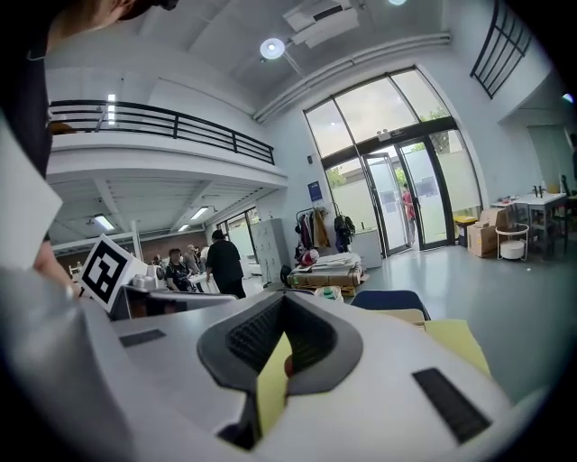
Q1. Checking: how far is the spot at pixel x=353, y=124 from my camera right now?
A1. 2.74 m

Q2. How far is the spot at pixel x=335, y=182 from where the picture was taken?
A2. 3.26 m

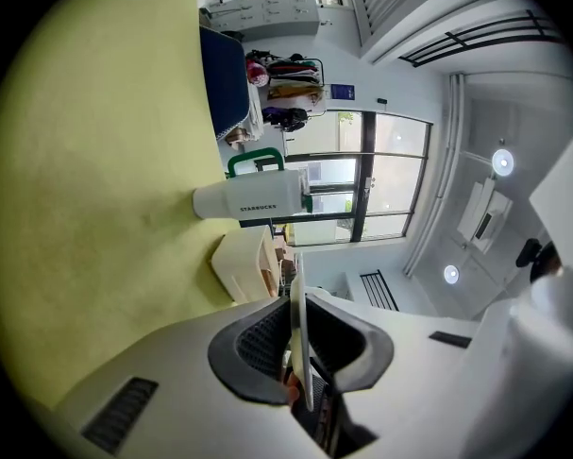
Q3. Checking: how far is the spot at pixel x=303, y=165 from my camera right now?
A3. 3.08 m

Q4. How far is the spot at pixel x=376, y=159 from where the picture was taken?
A4. 2.85 m

